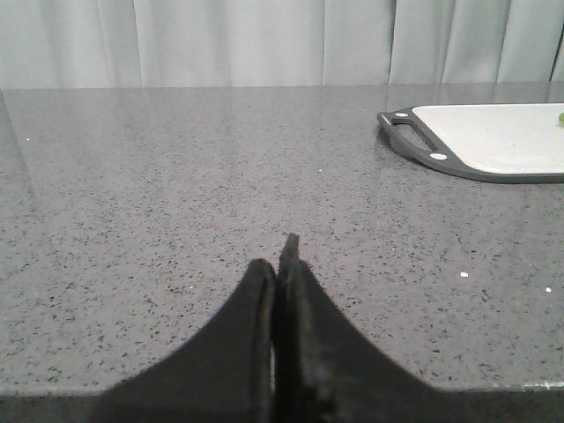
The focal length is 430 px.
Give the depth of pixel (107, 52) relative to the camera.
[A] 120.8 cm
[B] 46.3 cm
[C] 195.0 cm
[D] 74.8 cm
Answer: D
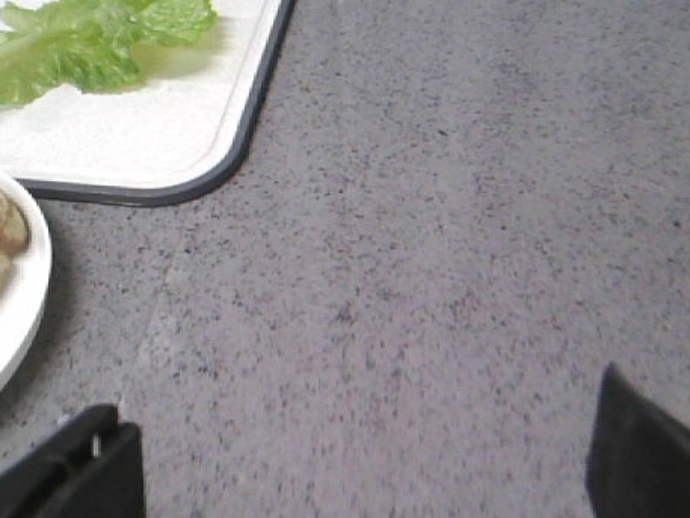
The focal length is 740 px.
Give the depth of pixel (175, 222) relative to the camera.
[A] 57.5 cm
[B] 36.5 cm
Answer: B
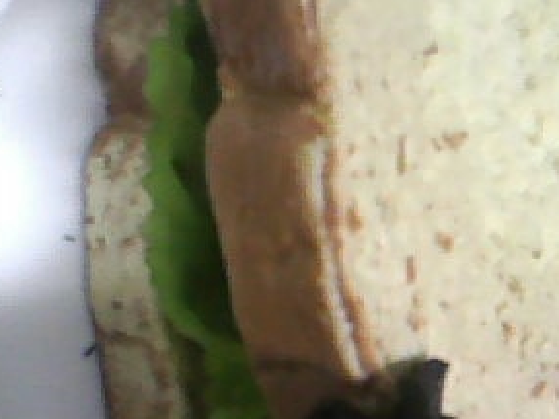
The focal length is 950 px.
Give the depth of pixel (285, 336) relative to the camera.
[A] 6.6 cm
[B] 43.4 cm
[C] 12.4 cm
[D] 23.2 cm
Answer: C
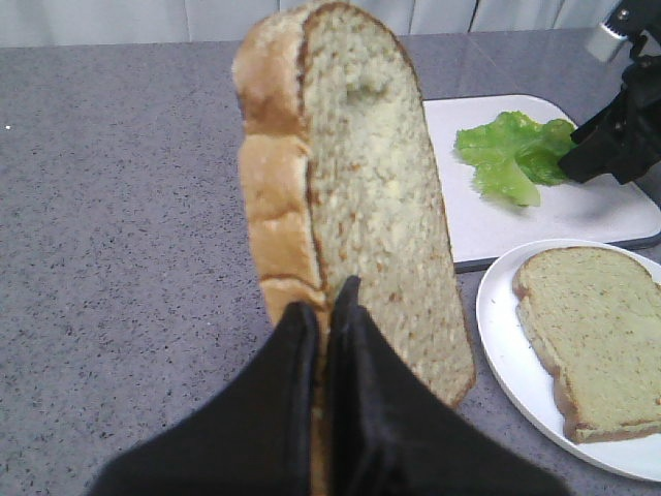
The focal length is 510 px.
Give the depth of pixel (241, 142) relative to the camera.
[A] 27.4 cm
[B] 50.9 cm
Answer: B
